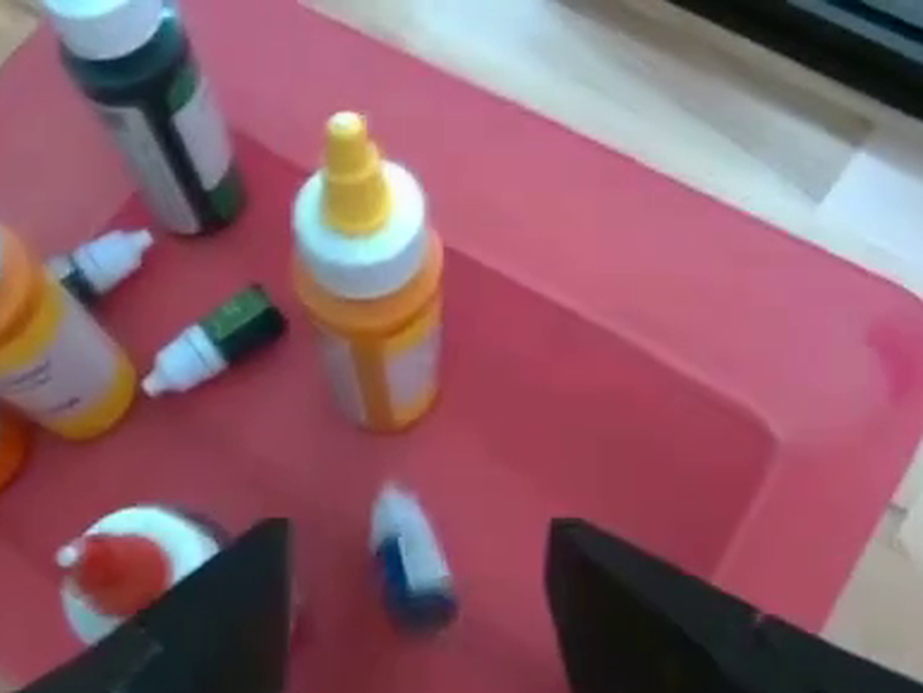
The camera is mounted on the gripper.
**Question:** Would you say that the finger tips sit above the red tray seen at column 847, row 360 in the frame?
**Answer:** Nope.

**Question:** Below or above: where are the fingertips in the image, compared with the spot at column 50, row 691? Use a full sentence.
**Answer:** In the image, the fingertips are above the spot at column 50, row 691.

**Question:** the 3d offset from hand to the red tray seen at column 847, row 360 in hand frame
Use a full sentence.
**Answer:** I can touch the red tray with my fingertips by moving 11.8 cm to the right, 0.0 cm up and 10.5 cm forward.

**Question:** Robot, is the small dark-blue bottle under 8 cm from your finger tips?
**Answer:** Nope.

